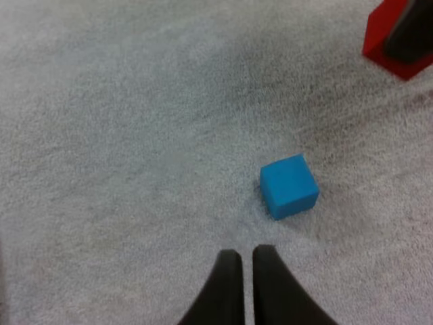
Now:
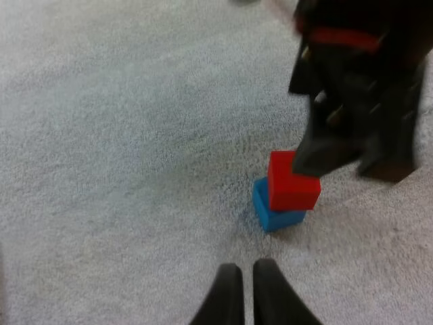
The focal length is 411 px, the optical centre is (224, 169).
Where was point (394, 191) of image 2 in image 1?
[410, 176]
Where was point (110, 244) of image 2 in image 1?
[111, 232]
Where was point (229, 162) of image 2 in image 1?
[235, 145]
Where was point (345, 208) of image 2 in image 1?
[357, 196]
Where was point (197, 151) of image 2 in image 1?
[200, 133]
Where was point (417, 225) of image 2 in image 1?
[432, 213]
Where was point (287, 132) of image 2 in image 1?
[297, 112]
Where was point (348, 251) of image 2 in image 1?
[359, 241]
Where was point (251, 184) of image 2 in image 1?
[258, 169]
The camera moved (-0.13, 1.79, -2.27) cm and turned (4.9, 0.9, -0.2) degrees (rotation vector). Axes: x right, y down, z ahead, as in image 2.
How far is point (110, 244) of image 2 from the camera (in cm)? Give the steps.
Match in image 1: (111, 232)
Lens distortion: small
Without the rotation = (111, 232) rotated by (-4.9, -0.9, 0.2) degrees = (102, 268)
Shift in y = 268 - 244 = 24 px
Pixels from centre = 268 - 169 = 99 px
Depth = (focal length · move down - pixels from centre · move ahead) / shift = (411 · 1.79 - 99 · (-2.27)) / 24 = (735.69 - (-224.73)) / 24 = 960.42 / 24 = 40.0 cm
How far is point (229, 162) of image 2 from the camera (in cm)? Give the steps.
Match in image 1: (235, 145)
Lens distortion: small
Without the rotation = (235, 145) rotated by (-4.9, -0.9, 0.2) degrees = (229, 180)
Shift in y = 180 - 162 = 18 px
Pixels from centre = 180 - 169 = 11 px
Depth = (focal length · move down - pixels from centre · move ahead) / shift = (411 · 1.79 - 11 · (-2.27)) / 18 = (735.69 - (-24.97)) / 18 = 760.66 / 18 = 42.3 cm
